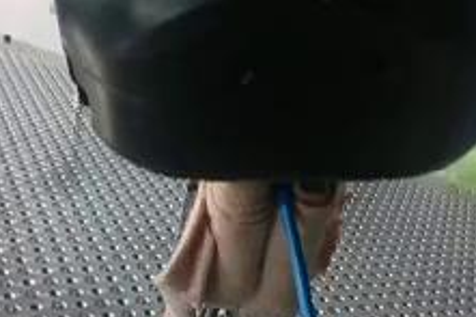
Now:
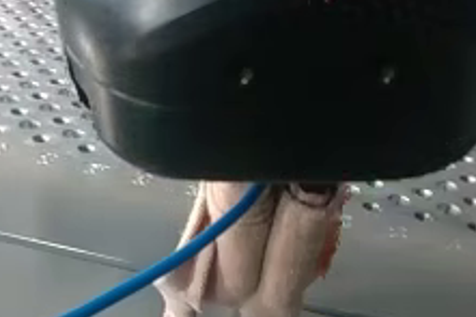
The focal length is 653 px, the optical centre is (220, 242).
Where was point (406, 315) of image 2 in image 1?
out of view
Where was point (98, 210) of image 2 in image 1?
out of view
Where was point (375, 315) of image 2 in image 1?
out of view
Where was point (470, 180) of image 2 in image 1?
out of view
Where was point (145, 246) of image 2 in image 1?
out of view
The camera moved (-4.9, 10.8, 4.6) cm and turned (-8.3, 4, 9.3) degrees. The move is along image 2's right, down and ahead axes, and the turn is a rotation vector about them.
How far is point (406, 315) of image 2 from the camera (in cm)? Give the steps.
Match in image 1: out of view, so can't triangulate
Depth ≈ 20.3 cm
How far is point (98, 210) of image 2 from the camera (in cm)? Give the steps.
Match in image 1: out of view, so can't triangulate
Depth ≈ 23.4 cm
